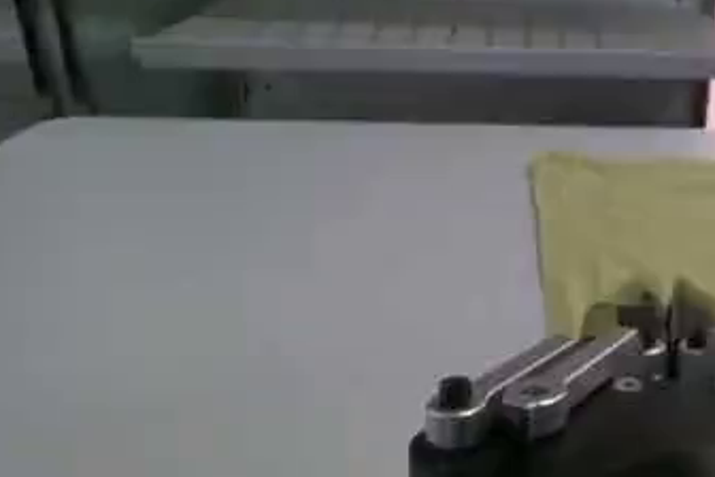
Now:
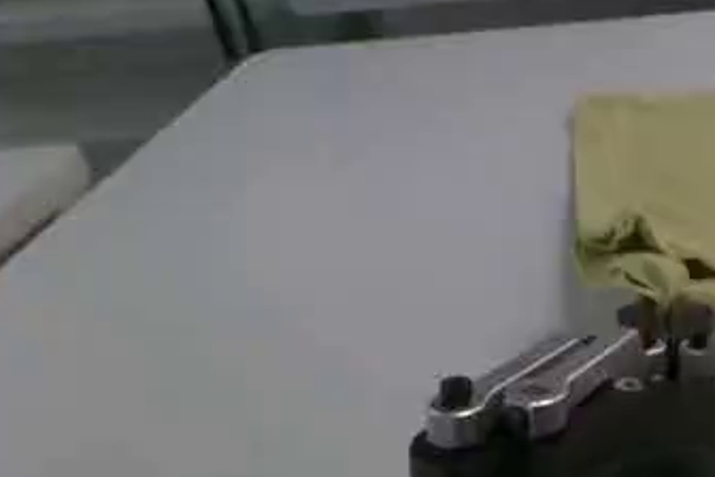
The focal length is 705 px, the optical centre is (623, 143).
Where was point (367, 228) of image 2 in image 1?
[102, 392]
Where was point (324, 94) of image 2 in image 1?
[116, 182]
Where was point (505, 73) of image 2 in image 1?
[352, 176]
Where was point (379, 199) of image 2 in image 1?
[138, 344]
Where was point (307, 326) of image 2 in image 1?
out of view
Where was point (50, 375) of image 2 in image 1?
out of view
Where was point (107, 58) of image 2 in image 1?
out of view
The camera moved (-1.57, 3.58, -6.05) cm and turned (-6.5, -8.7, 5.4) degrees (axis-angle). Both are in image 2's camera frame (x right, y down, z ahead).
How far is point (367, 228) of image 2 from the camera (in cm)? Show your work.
Same point in image 1: (102, 392)
Lens distortion: small
Corrected for the turn = (102, 392) rotated by (6.5, 8.7, -5.4) degrees = (284, 325)
Disparity in y = 325 - 228 = 97 px
Pixels from centre = 325 - 143 = 182 px
Depth = (focal length * move down - pixels from centre * move ahead) / disparity = (705 * 3.58 - 182 * (-6.05)) / 97 = (2523.9 - (-1101.1)) / 97 = 3625 / 97 = 37.4 cm
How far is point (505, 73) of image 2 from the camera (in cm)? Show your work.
Same point in image 1: (352, 176)
Lens distortion: small
Corrected for the turn = (352, 176) rotated by (6.5, 8.7, -5.4) degrees = (469, 116)
Disparity in y = 116 - 73 = 43 px
Pixels from centre = 116 - 143 = -27 px
Depth = (focal length * move down - pixels from centre * move ahead) / disparity = (705 * 3.58 - (-27) * (-6.05)) / 43 = (2523.9 - 163.35) / 43 = 2360.55 / 43 = 54.9 cm
